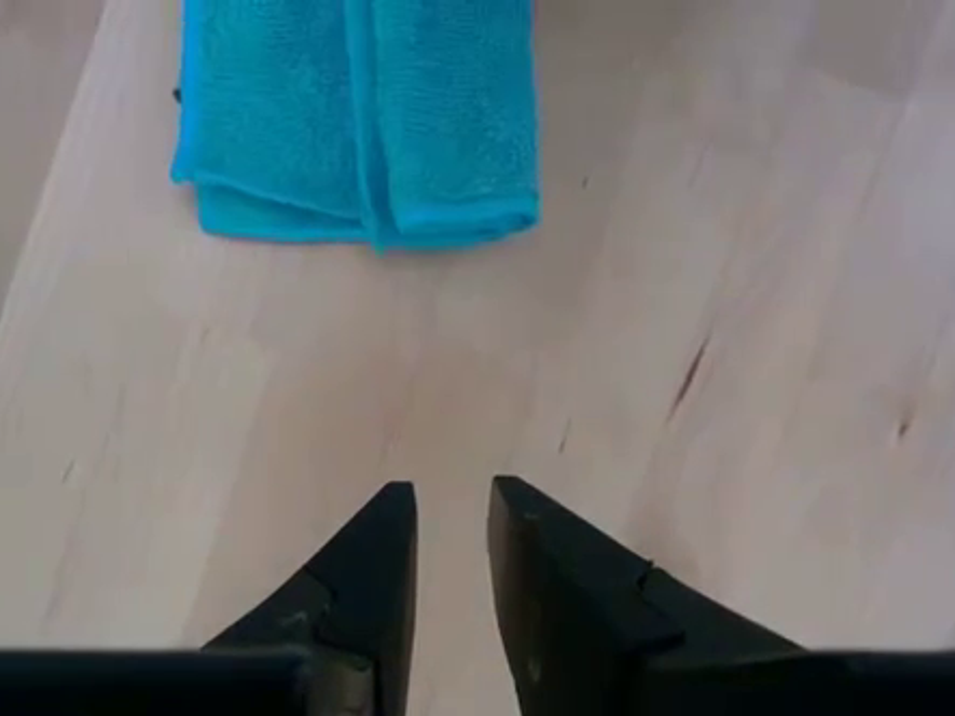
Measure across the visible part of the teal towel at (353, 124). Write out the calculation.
Physical size ~ 12.2 cm
Opposite edges: (182, 124), (535, 124)
Size in the image = 535 - 182 = 353 px
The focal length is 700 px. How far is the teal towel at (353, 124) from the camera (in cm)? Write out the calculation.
Depth = focal length * physical size / size in the image = 700 * 12.2 / 353 = 24.2 cm
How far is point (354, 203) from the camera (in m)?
0.242
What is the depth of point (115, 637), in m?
0.243
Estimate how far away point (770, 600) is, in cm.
26.8
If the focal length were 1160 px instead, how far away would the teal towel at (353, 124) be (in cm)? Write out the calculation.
Depth = focal length * physical size / size in the image = 1160 * 12.2 / 353 = 40.1 cm
